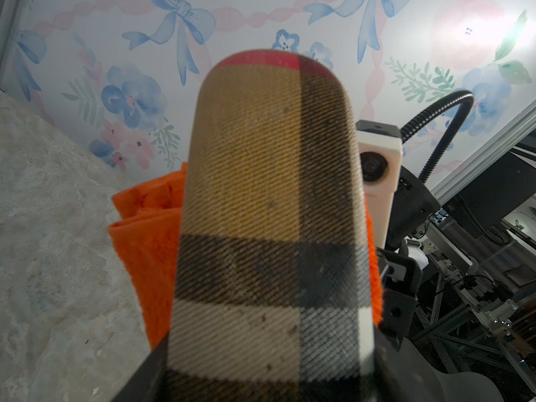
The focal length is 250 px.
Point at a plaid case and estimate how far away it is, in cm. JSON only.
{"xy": [272, 332], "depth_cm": 6.1}
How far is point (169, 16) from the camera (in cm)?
54.0
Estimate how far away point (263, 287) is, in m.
0.063
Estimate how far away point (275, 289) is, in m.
0.063
